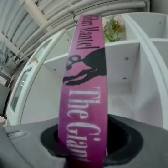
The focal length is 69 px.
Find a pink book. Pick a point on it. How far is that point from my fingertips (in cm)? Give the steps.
Where the fingertips would meet: at (88, 110), depth: about 10.7 cm
Pink book: at (83, 112), depth: about 5.5 cm
Forward = object depth - fingertip depth = 5.5 - 10.7 = -5.2 cm
Right of the fingertips: about -0.1 cm
Down from the fingertips: about -2.3 cm
Total distance = sqrt(forward^2 + right^2 + down^2) = sqrt((-5.2)^2 + (-0.1)^2 + (-2.3)^2) = 5.7 cm
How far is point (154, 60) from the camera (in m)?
0.121
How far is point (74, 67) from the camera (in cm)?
7.2
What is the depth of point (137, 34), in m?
0.176
